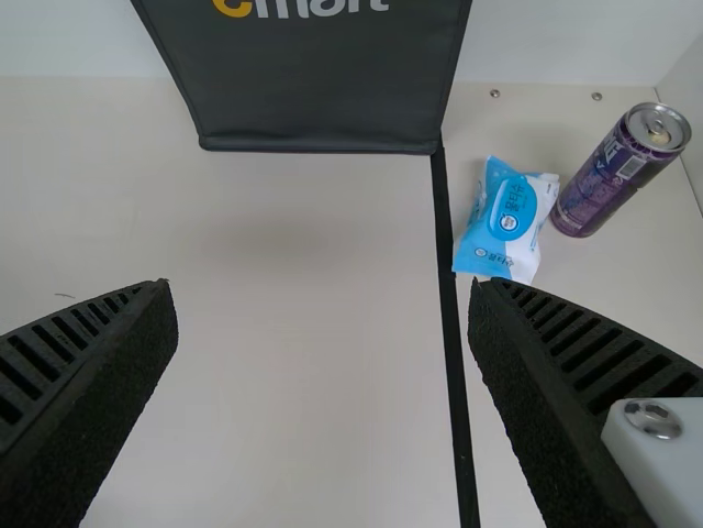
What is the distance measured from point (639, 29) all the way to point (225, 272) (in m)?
0.573

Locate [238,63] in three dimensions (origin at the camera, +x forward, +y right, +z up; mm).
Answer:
(421, -111, 196)

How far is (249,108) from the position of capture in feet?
1.576

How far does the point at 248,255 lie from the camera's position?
47.7 cm

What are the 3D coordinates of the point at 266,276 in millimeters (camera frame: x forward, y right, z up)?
(466, -93, -14)

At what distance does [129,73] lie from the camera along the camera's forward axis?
584 mm

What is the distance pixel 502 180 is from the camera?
0.458m

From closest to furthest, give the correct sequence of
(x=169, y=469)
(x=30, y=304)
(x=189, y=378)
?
1. (x=169, y=469)
2. (x=189, y=378)
3. (x=30, y=304)

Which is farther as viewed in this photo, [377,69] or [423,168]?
[423,168]

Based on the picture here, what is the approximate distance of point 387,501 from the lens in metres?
0.377

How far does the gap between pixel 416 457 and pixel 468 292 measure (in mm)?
175

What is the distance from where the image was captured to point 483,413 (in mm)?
409

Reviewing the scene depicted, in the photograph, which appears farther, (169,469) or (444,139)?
(444,139)

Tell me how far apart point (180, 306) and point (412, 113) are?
0.330 meters

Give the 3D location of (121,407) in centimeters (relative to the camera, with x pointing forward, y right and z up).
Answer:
(8.5, -4.6, -2.8)

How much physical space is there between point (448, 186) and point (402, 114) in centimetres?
10.1

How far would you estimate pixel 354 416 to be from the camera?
16.01 inches

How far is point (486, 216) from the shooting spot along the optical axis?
0.442m

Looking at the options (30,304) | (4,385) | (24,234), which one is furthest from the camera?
(24,234)

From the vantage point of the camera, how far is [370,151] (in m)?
0.533

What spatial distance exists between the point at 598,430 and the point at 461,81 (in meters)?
0.608

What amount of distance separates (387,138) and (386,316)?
0.726 ft

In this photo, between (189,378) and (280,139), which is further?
(280,139)
